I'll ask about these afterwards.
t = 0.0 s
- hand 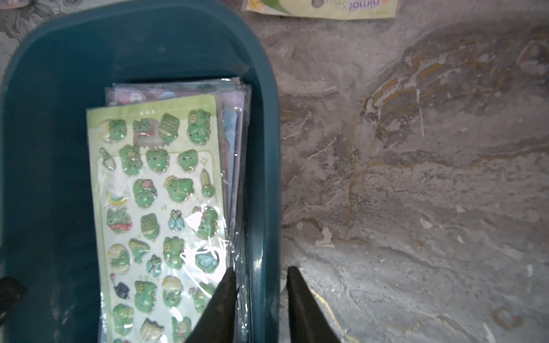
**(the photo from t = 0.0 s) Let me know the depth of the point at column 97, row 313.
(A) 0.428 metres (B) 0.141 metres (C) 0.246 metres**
B

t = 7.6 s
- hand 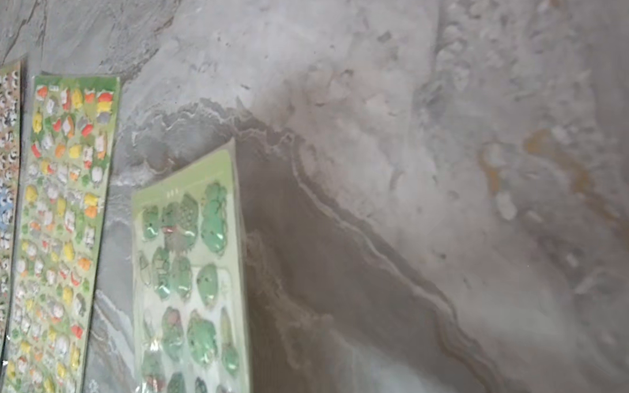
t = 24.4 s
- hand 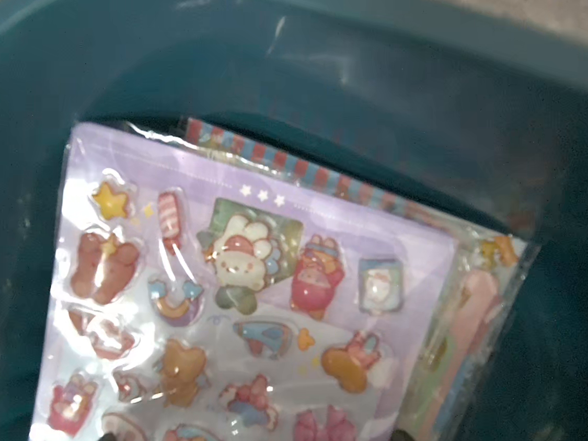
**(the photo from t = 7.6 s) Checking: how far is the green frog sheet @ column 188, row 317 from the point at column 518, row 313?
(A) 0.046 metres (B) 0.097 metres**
B

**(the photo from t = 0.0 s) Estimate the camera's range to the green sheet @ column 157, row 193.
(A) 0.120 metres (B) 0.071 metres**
A

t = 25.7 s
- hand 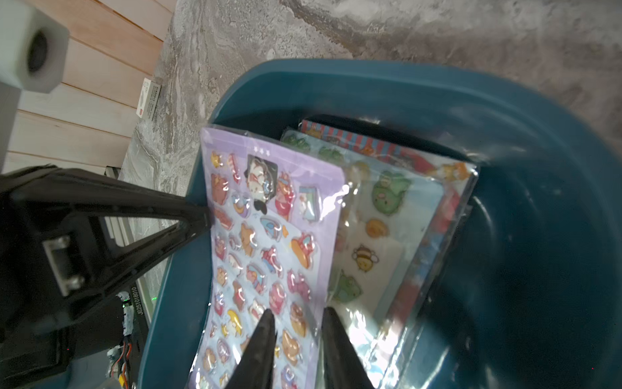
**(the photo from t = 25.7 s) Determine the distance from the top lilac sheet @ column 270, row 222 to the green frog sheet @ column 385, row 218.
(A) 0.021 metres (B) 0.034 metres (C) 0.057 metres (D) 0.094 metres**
C

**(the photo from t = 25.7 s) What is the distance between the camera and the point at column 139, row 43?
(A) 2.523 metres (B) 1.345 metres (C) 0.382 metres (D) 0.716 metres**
C

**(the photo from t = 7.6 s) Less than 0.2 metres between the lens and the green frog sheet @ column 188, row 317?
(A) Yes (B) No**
A

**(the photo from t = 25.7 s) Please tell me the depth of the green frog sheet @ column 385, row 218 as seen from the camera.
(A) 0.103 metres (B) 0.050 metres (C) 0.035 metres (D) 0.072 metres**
A

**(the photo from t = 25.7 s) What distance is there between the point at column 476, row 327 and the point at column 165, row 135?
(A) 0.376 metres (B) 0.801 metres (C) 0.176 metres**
A

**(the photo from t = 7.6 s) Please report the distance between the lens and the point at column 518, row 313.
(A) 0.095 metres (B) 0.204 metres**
A

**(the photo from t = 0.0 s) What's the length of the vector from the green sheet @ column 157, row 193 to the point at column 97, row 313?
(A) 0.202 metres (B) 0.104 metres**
B

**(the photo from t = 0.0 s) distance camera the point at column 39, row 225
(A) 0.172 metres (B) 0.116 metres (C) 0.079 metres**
B

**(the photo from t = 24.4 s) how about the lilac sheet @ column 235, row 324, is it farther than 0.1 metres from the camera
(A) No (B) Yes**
A

